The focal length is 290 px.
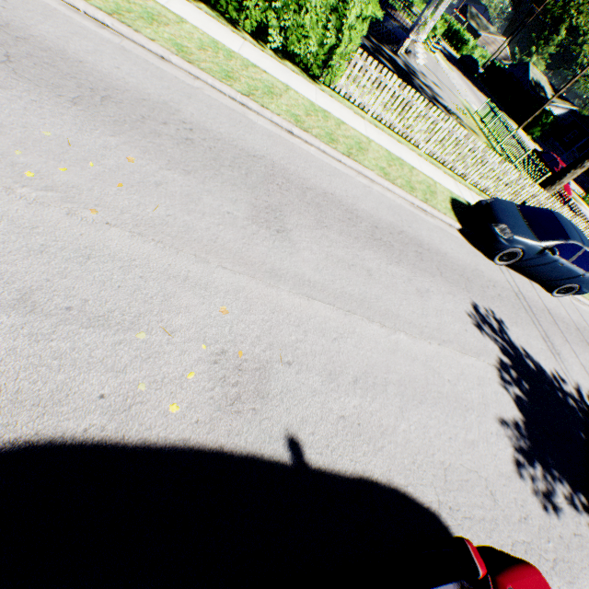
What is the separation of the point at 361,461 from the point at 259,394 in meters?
1.41

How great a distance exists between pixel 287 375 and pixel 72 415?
2021 millimetres

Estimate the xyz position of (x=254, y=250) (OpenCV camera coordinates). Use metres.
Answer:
(-0.57, -0.63, 4.22)

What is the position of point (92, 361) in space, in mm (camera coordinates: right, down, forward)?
(-1776, 587, 2590)

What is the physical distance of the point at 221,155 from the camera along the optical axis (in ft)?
16.4

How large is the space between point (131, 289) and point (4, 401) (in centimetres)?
131

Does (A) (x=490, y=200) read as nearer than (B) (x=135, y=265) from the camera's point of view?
No

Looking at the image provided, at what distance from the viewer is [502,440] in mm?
4742

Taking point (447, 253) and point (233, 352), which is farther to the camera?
point (447, 253)

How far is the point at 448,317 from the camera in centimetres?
588

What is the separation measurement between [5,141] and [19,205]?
0.94 m

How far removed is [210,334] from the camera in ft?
10.6

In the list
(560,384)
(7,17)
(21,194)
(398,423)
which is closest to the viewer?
(21,194)

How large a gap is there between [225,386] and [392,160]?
27.1ft

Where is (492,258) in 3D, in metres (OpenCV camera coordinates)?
(5.75, -1.05, 8.53)

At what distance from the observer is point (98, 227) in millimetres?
3244

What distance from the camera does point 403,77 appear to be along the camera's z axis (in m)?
17.0

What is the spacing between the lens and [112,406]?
2498 mm

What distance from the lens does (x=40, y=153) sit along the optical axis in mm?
3371

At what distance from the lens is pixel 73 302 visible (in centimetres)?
275

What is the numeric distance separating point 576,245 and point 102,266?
1129cm

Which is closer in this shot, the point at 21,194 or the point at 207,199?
the point at 21,194

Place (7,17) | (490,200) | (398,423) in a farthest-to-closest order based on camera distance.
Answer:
(490,200), (7,17), (398,423)
